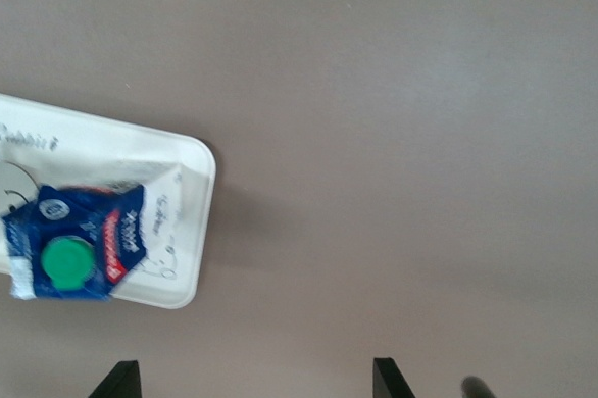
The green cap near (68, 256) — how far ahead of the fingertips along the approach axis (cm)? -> 11.7 centimetres ahead.
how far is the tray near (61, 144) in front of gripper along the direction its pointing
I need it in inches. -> Roughly 12.2 inches.
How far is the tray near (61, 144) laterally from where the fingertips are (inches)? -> Looks like 9.6 inches to the left.
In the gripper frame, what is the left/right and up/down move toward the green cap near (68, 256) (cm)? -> Move 13.9 centimetres to the left and 2.2 centimetres up.
